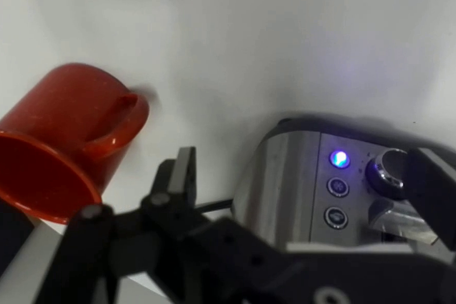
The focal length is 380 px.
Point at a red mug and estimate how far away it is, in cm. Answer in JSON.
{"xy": [64, 123], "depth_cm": 22.4}
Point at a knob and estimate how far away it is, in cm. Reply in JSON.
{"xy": [384, 172], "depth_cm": 18.8}
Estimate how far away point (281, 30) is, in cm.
20.7
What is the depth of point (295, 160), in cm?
20.6
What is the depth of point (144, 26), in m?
0.228
